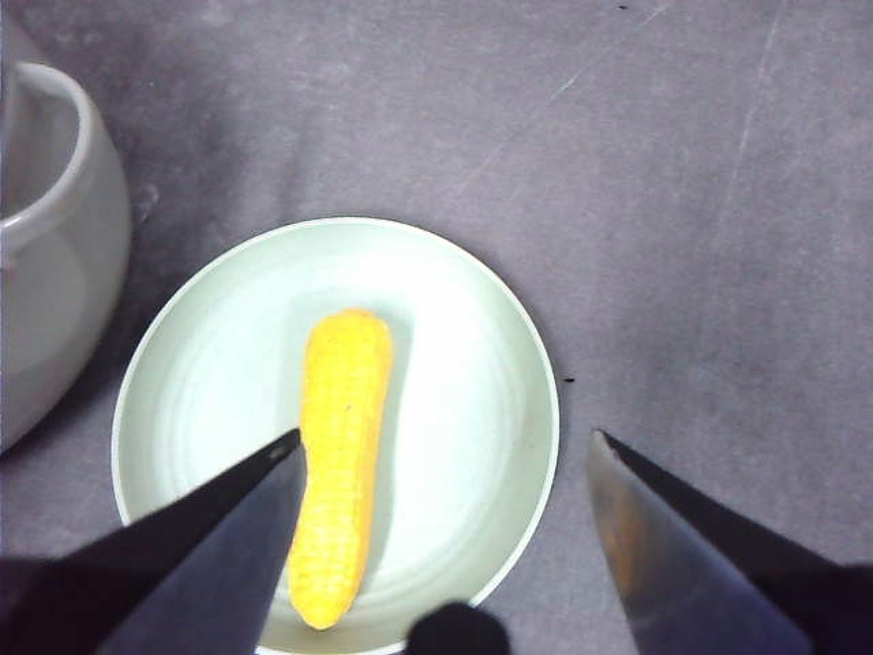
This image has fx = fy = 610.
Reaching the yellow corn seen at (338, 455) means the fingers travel 4.5 centimetres left, 7.2 centimetres down and 10.7 centimetres forward.
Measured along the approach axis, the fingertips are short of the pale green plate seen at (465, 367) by 16.5 centimetres.
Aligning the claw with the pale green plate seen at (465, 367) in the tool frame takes 1.0 centimetres right and 5.9 centimetres down.
